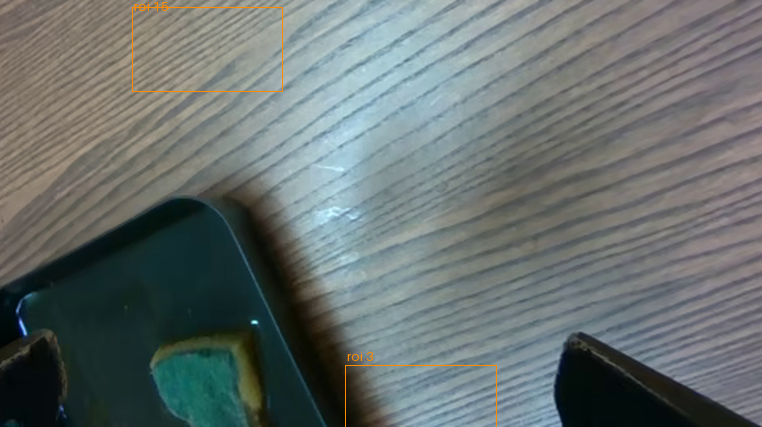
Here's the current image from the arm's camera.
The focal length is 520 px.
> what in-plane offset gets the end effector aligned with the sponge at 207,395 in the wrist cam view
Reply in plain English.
Centering the claw on the sponge at 207,395 means moving it 5.2cm left and 14.6cm down.
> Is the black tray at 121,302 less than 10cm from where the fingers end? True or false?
False.
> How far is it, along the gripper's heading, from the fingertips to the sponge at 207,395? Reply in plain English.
To be level with the sponge at 207,395, the gripper must still advance 12.2cm.
